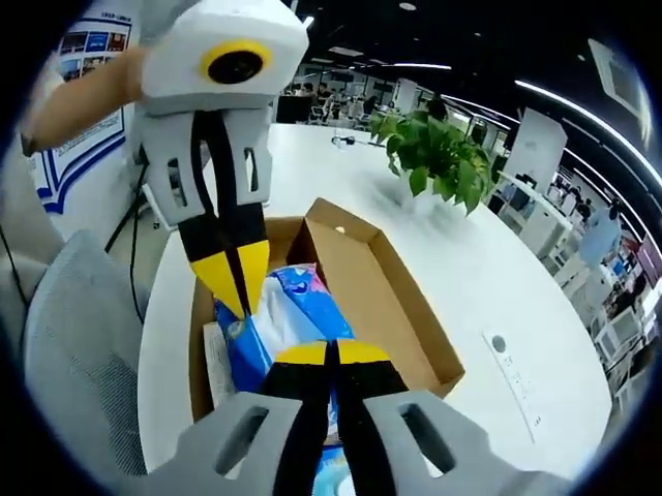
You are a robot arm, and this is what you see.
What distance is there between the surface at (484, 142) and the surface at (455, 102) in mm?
1393 millimeters

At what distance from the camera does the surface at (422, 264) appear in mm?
443 millimeters

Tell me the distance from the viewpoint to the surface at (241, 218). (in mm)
115 millimeters

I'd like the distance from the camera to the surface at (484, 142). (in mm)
4247 millimeters

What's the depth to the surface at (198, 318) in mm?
194 millimeters

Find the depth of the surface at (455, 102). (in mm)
4416 millimeters

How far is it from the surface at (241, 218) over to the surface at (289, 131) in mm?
1303 millimeters

